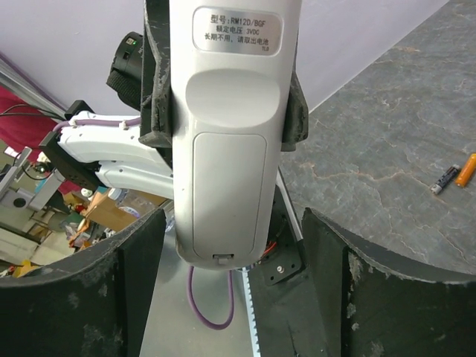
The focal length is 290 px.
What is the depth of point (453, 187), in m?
0.346
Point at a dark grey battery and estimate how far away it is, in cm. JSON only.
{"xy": [450, 174], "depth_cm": 34.9}
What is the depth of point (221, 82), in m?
0.100
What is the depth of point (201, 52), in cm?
9.5
